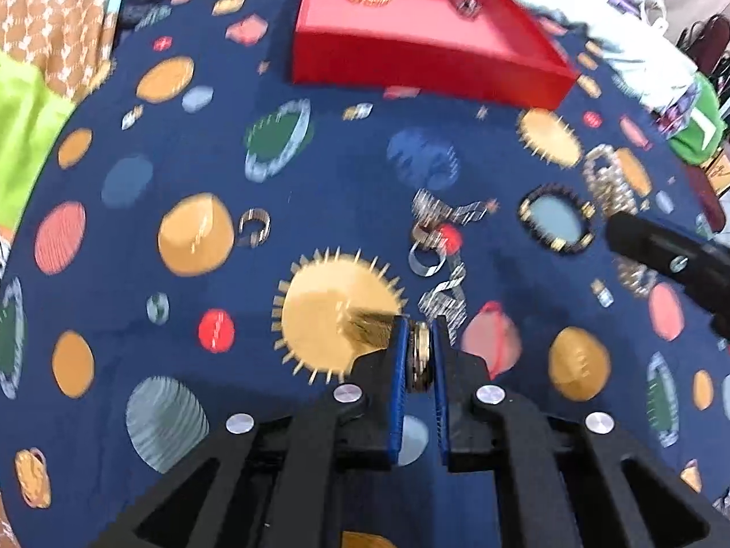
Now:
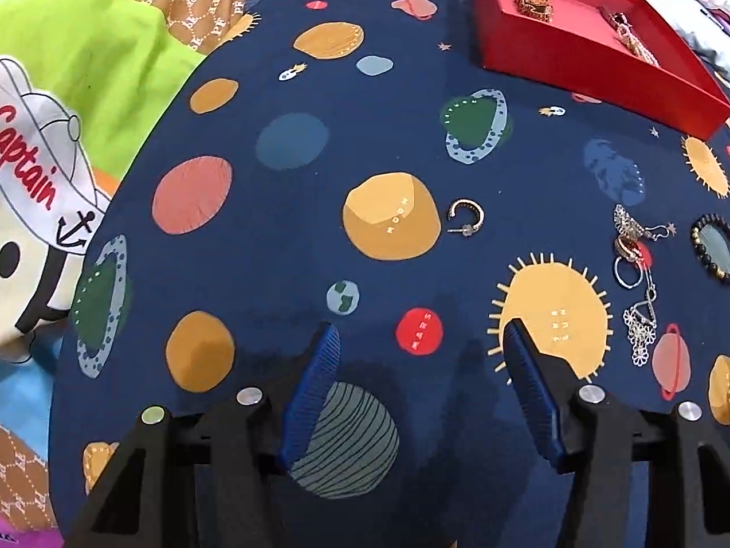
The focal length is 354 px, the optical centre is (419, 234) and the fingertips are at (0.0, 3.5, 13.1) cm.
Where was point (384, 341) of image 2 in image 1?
[190, 341]
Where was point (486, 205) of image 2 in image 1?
[274, 212]
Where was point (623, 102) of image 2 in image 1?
[444, 89]
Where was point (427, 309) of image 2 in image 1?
[220, 310]
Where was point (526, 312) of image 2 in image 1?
[305, 308]
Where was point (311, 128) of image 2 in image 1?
[141, 167]
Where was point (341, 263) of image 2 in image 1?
[157, 281]
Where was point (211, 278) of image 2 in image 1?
[74, 304]
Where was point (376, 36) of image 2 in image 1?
[204, 69]
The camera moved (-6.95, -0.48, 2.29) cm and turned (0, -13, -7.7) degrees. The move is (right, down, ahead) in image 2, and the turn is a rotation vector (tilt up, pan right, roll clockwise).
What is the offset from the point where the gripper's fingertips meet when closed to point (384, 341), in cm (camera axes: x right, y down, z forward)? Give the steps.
Same point in image 1: (190, 341)
Lens distortion: too large to triangulate
Depth by eye ≈ 14.0 cm
Right of the camera ≈ -1.4 cm
Down from the camera ≈ 4.4 cm
Offset = (right, down, depth) - fingertips = (-1.4, 4.4, 14.0) - (0.0, 3.5, 13.1) = (-1.4, 0.9, 0.9) cm
Would closing now pinch that exact spot? maybe
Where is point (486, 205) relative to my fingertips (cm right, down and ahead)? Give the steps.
Same point in image 1: (274, 212)
Lens distortion: too large to triangulate
Depth by eye ≈ 17.9 cm
Right of the camera = (x - centre x) * depth / focal length = (486 - 419) * 17.9 / 354 = 3.4 cm
Down from the camera = (y - centre y) * depth / focal length = (205 - 234) * 17.9 / 354 = -1.5 cm
Offset = (right, down, depth) - fingertips = (3.4, -1.5, 17.9) - (0.0, 3.5, 13.1) = (3.4, -5.0, 4.8) cm
Would closing now pinch that exact spot? no
